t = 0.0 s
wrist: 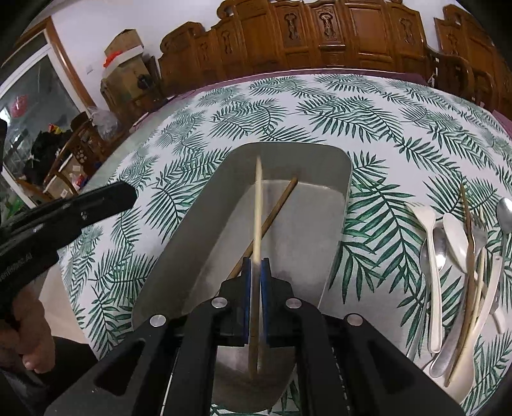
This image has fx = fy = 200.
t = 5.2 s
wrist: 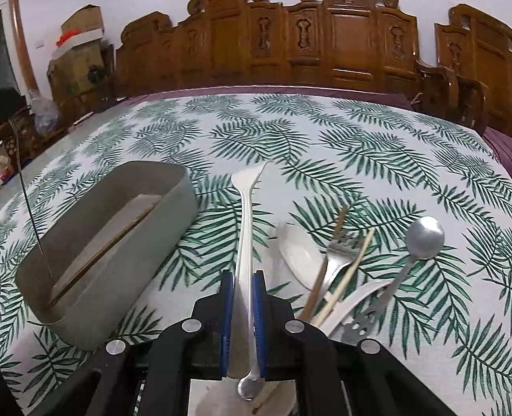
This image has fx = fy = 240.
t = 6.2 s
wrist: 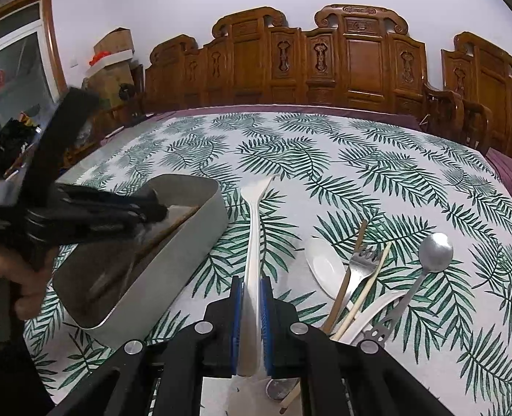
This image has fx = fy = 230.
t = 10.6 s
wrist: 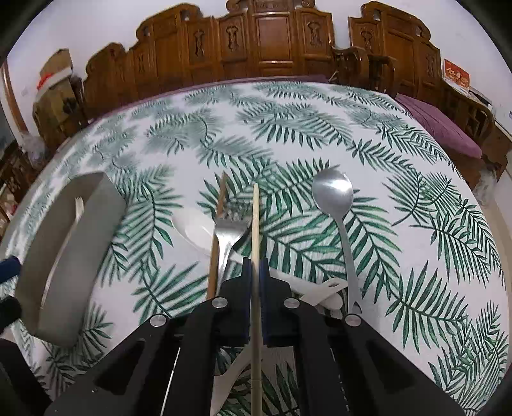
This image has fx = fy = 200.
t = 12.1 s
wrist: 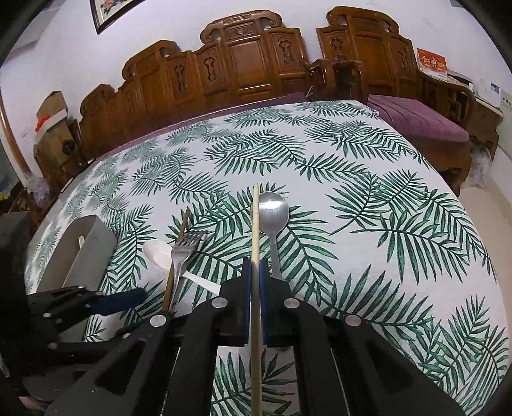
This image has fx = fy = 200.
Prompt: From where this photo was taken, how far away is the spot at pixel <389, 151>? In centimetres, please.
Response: Close to 26.9 cm.

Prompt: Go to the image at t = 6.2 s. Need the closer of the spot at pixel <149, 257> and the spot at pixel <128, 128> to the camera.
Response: The spot at pixel <149, 257> is nearer the lens.

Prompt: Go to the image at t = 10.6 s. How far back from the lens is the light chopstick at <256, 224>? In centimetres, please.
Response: Estimated at 15.3 cm.

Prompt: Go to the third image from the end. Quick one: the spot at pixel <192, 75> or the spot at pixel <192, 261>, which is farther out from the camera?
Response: The spot at pixel <192, 75> is deeper.

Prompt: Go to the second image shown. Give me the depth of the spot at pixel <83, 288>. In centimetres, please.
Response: That's 20.1 cm.

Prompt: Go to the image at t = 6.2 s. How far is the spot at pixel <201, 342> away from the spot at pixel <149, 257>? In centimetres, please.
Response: ~20.9 cm

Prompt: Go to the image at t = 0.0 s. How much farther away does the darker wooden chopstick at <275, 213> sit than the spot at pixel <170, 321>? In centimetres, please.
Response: About 13.1 cm further away.

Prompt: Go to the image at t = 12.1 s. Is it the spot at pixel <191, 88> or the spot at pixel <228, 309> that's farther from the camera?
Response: The spot at pixel <191, 88> sits farther back.

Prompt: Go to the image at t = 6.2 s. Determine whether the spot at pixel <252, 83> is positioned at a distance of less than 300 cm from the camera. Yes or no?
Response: yes

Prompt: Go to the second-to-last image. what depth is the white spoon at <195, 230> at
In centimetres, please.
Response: 17.0 cm.

